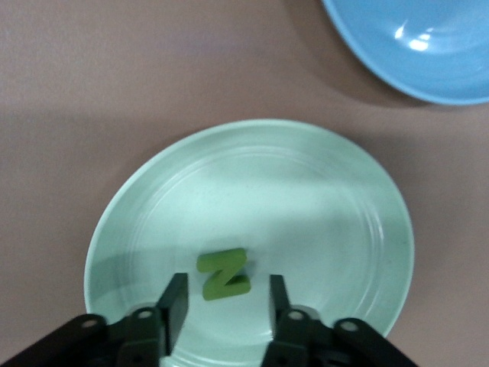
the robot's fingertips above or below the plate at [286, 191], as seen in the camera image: Below
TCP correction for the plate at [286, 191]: Right 3.5 cm and up 5.7 cm
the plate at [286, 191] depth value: 18.3 cm
